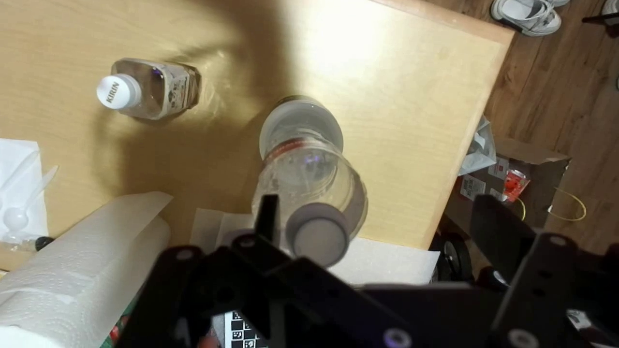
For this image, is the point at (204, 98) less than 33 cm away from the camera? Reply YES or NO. NO
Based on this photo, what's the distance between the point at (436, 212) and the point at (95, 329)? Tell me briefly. I'd say 51.5 cm.
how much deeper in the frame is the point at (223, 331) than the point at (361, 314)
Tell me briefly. 50.5 cm farther.
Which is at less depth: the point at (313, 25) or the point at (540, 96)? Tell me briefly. The point at (313, 25) is nearer.
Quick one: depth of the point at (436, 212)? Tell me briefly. Approximately 61.9 cm.
